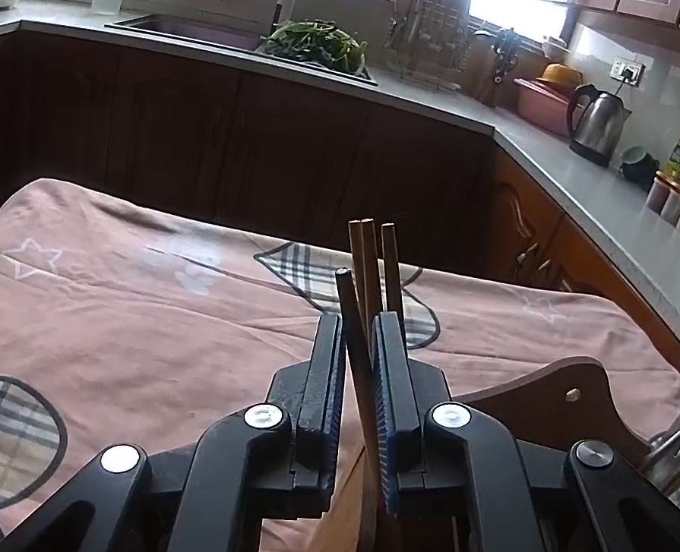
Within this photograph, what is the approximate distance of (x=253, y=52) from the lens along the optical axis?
1219 millimetres

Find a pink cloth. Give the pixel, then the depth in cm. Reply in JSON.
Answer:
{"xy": [72, 317], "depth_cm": 33.3}

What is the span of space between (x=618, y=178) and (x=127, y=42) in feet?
4.694

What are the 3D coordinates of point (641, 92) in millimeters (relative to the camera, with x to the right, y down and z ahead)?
(1041, -594, 1275)

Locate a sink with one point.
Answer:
(194, 29)

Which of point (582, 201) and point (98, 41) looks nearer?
point (582, 201)

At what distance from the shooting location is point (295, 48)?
1276 mm

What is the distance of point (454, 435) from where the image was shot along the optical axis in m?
0.077

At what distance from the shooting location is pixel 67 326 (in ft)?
1.059

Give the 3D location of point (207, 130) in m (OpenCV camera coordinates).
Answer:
(-0.365, -0.388, 1.197)

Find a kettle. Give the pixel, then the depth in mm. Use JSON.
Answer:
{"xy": [596, 124], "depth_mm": 1241}

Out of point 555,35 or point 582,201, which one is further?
point 555,35

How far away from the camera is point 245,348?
0.374m

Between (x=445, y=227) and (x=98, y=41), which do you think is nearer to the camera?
(x=98, y=41)

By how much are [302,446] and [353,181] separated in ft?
4.136

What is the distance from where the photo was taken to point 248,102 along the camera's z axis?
45.55 inches

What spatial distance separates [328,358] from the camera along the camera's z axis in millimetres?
104

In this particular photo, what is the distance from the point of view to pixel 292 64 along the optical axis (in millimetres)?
1163

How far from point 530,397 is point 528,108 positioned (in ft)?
5.317

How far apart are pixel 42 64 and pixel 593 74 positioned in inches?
77.04
